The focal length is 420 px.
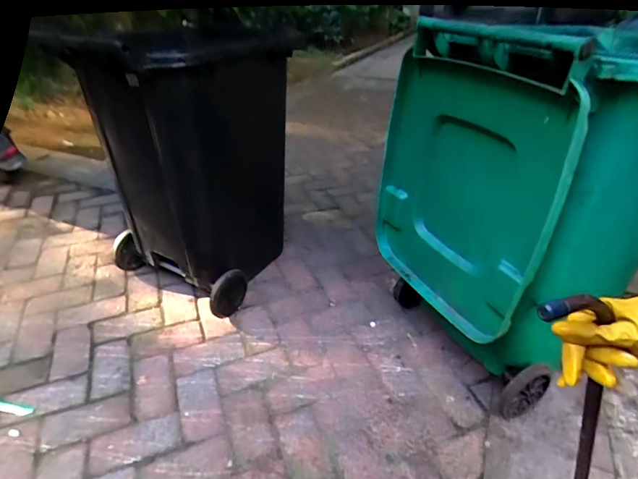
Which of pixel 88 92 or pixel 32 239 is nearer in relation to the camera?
pixel 88 92

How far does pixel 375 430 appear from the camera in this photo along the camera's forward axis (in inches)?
44.80

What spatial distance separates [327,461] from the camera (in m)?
1.066

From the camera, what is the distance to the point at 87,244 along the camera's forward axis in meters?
1.918

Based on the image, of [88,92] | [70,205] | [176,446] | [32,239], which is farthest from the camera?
[70,205]

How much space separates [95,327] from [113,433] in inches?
18.03

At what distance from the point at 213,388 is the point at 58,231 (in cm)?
131.4

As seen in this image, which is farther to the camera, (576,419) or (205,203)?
(205,203)

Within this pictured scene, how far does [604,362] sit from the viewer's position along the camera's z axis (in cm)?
48.2

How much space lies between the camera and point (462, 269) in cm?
102.9

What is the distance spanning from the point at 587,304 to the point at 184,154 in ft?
3.871

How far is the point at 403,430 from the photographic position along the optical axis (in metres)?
1.146

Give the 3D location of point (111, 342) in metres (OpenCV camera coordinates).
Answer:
(-0.698, 0.347, 1.407)

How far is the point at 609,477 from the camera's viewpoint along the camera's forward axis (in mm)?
1041

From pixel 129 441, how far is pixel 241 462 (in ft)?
1.040

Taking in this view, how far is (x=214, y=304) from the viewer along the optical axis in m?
1.449

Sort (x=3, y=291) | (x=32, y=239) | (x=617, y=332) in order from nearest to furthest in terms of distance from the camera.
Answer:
(x=617, y=332) → (x=3, y=291) → (x=32, y=239)

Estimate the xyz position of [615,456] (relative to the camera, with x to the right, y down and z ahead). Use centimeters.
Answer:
(77.6, 56.6, 109.2)

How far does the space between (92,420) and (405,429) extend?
87.1 cm

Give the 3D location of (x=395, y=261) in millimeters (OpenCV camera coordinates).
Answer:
(230, 66, 1259)

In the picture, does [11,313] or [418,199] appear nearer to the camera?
[418,199]

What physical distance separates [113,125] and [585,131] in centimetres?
125.0

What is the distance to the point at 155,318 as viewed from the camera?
4.930 feet
